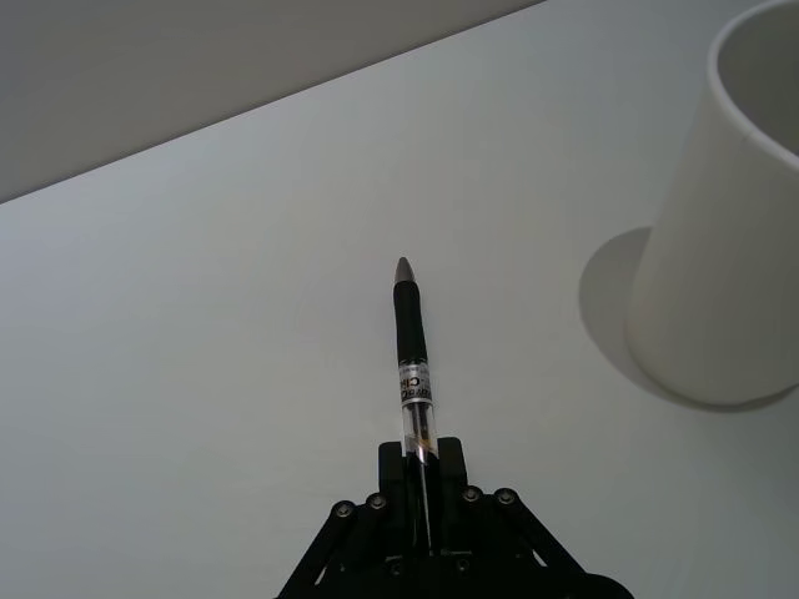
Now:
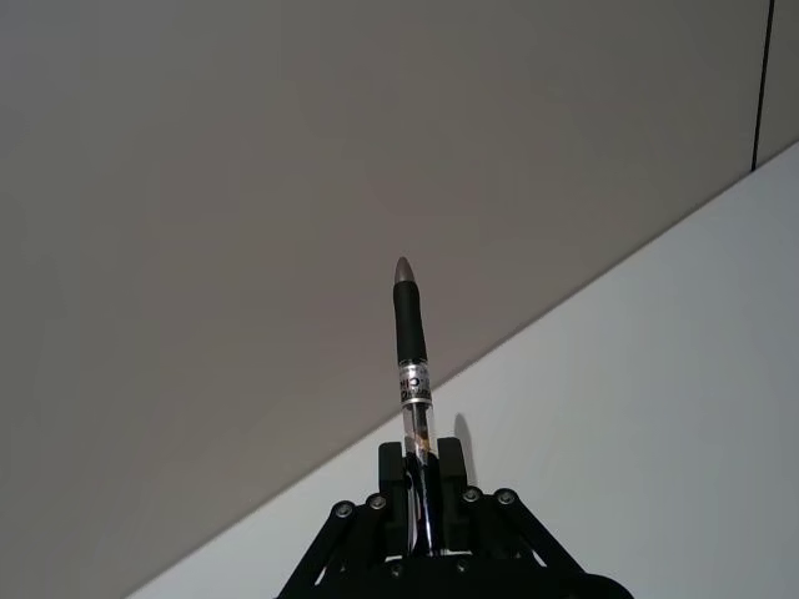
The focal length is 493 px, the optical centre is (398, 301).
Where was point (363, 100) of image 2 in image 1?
out of view
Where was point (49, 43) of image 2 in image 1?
out of view
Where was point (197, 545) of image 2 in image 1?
out of view
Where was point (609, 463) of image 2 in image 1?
[355, 228]
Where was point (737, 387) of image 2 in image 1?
[519, 169]
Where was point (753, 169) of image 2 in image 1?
out of view
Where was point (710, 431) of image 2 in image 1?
[477, 207]
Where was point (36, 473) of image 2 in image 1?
out of view
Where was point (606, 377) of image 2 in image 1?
[380, 139]
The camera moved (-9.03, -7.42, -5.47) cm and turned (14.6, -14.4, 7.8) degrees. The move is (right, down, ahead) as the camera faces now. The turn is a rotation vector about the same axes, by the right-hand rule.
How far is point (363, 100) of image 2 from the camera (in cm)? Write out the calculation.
Same point in image 1: out of view, so can't triangulate
Depth by eye ≈ 24.7 cm
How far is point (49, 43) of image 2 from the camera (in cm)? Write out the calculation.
Same point in image 1: out of view, so can't triangulate
Depth by eye ≈ 17.8 cm
